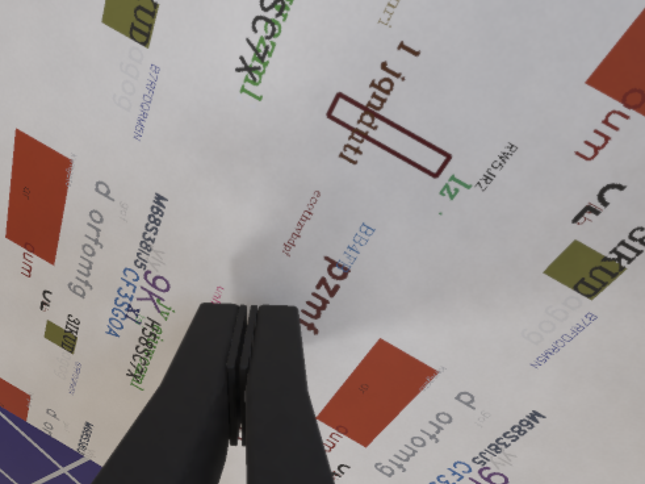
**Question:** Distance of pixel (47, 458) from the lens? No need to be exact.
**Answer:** 18 cm.

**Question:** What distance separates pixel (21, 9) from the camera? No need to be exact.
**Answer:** 9 cm.

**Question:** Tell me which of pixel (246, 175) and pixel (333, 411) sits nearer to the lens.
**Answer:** Pixel (246, 175).

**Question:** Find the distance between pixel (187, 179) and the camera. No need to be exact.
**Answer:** 10 cm.

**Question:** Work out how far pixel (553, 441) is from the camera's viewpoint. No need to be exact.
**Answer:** 11 cm.

